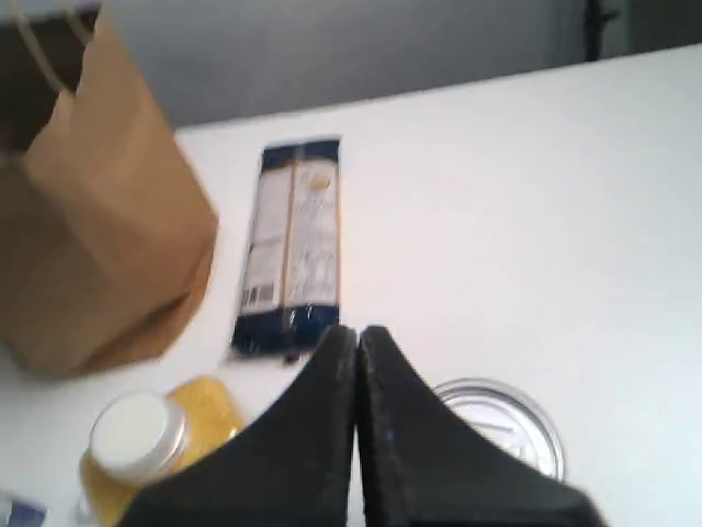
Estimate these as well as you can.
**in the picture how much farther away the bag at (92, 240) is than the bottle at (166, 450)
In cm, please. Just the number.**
12.1

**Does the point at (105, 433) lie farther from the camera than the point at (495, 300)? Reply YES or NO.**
NO

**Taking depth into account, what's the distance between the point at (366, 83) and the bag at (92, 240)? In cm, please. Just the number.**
66.0

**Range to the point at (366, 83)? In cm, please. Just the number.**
93.3

